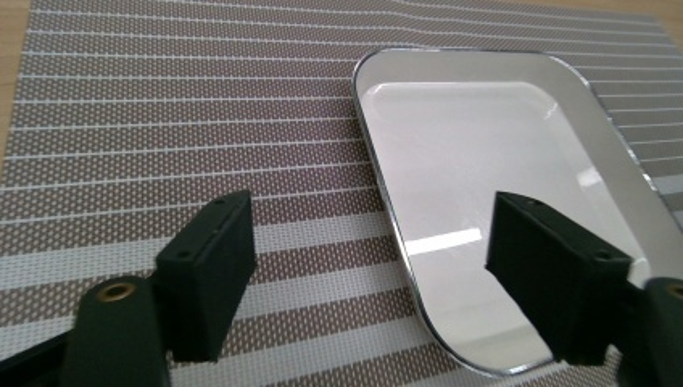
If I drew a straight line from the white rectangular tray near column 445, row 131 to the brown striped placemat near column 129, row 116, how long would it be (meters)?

It comes to 0.150m.

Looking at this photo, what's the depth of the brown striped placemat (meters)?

0.146m, roughly.

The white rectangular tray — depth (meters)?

Roughly 0.186m.

